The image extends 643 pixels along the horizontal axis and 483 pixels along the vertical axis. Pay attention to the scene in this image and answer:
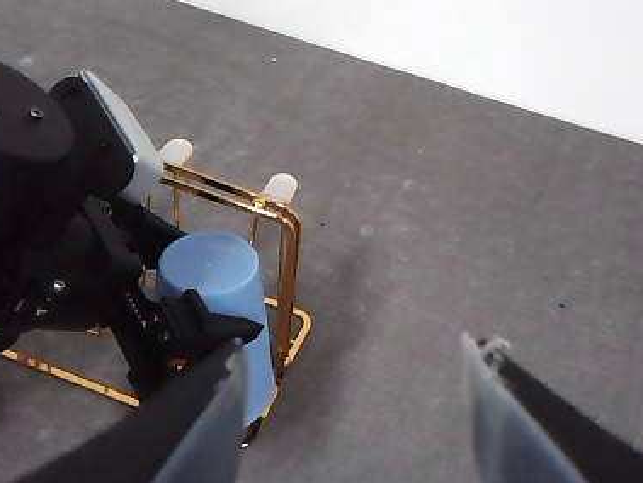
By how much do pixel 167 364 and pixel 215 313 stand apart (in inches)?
1.46

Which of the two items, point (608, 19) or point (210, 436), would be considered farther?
point (608, 19)

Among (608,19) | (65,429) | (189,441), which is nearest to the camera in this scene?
(189,441)

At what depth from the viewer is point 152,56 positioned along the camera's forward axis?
83.3cm

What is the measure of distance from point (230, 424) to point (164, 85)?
28.71 inches

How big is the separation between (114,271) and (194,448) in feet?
0.899

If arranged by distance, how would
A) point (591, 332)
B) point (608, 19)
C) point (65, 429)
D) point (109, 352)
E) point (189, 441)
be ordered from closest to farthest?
point (189, 441) → point (65, 429) → point (109, 352) → point (591, 332) → point (608, 19)

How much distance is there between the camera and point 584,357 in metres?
0.621

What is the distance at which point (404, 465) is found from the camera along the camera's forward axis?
1.769ft

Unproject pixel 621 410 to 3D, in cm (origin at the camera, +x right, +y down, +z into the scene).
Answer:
(23.3, 13.2, 58.9)

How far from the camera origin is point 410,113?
2.705 feet

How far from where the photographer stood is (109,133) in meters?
0.353

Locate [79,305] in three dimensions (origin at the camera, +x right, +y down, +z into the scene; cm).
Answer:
(-10.9, 2.9, 35.7)

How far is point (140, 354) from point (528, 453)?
11.82 inches

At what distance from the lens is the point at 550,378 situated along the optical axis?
60.3cm

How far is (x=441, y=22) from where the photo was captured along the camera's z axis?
829 millimetres

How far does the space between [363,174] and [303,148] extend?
66mm

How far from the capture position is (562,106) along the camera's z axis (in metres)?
0.846

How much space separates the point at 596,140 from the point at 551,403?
0.789 m

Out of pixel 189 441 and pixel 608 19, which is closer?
pixel 189 441

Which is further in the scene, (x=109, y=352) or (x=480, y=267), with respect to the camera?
(x=480, y=267)

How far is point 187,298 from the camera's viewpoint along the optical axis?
38.0cm

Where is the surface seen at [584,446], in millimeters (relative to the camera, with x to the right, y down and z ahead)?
(32, 25, 92)
